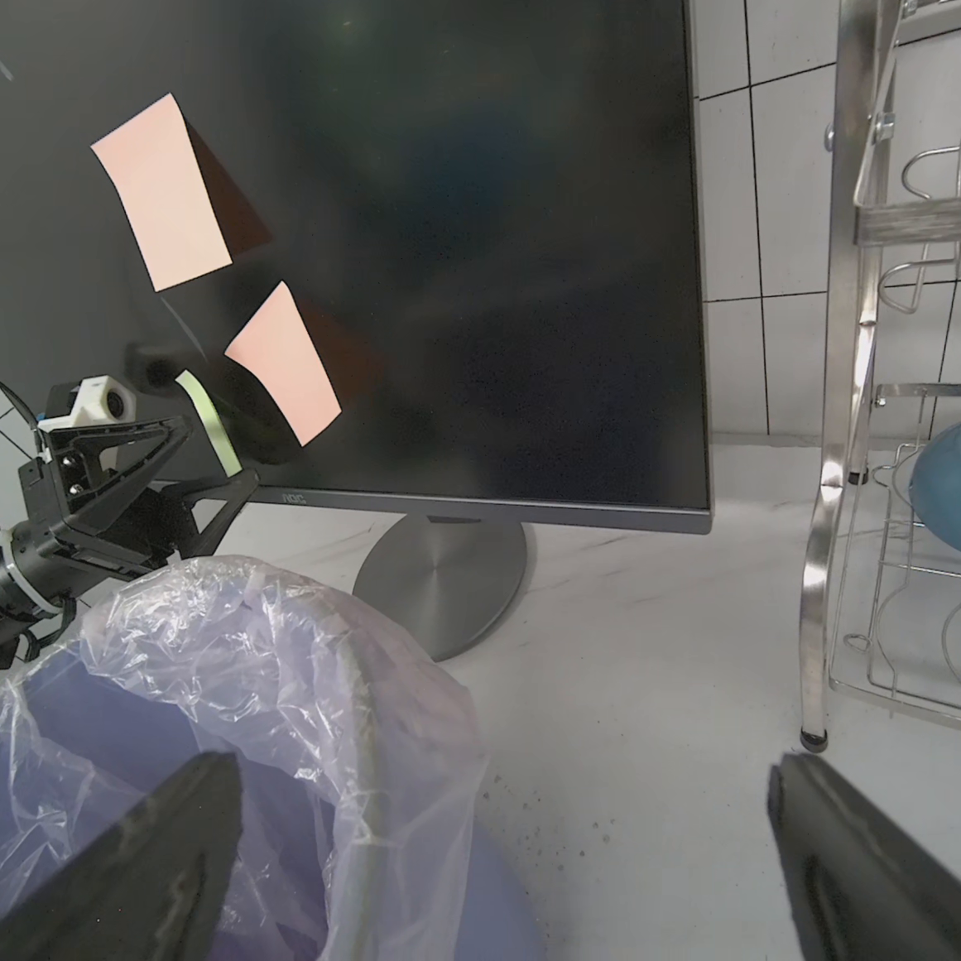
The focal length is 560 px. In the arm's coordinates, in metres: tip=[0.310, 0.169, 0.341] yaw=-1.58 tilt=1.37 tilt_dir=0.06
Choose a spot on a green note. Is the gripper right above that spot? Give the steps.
Green note: at (209, 420)
Going straight down, the gripper lands: below the image
Gap right in the image: about -0.262 m
Gap up in the image: about 0.303 m
Image right, in the arm's axes = (cos(yaw), sin(yaw)) = (cos(-1.58), sin(-1.58)) = (-0.009, -1.000)
Image up, in the arm's axes = (-sin(yaw), cos(yaw)) = (1.000, -0.009)
Move = gap right * image right + gap up * image up = -0.262 * (-0.009, -1.000) + 0.303 * (1.000, -0.009) = (0.305, 0.259) m
Target = tip + move = (0.310, 0.169) + (0.305, 0.259) = (0.615, 0.428) m
Length of the move = sqrt(0.305^2 + 0.259^2) = 0.400 m
Lined up (within 0.02 m)? 0.400 >= 0.02, so no
